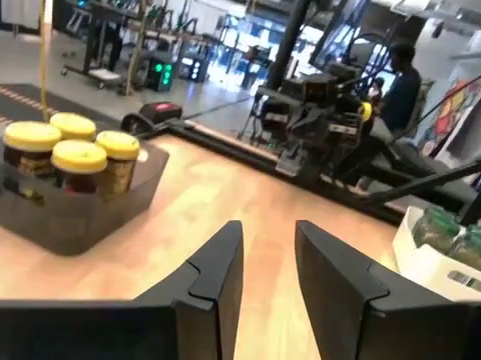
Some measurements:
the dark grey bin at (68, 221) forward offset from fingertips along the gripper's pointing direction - 18.7 cm
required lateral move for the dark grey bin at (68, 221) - left
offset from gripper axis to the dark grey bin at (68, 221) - 17.6 cm to the left / 8.8 cm down
